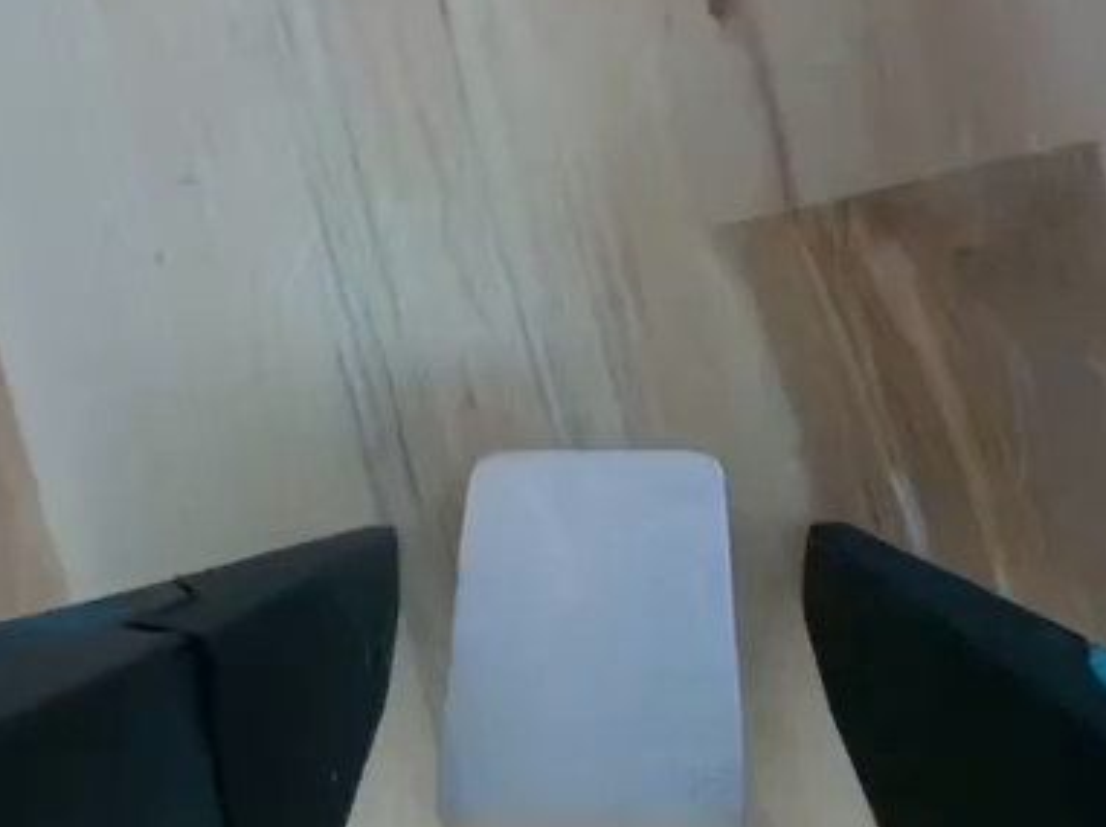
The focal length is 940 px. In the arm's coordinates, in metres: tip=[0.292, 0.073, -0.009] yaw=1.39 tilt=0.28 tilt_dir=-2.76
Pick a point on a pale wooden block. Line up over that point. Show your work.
Pale wooden block: pixel (593, 636)
Where the gripper would land: (598, 571)
Offset right in the image ≈ 0.000 m
Offset up in the image ≈ -0.002 m
Image right, in the arm's axes = (cos(yaw), sin(yaw)) = (cos(1.39), sin(1.39)) = (0.180, 0.984)
Image up, in the arm's axes = (-sin(yaw), cos(yaw)) = (-0.984, 0.180)
Move = offset right · image right + offset up · image up = 0.000 · (0.180, 0.984) + (-0.002) · (-0.984, 0.180) = (0.002, 0.000) m
Goal = tip + move = (0.292, 0.073) + (0.002, 0.000) = (0.294, 0.073) m
Distance to move = √(0.002² + 0.000²) = 0.002 m
Lined up before the move (within 0.02 m)? 0.002 < 0.02, so yes
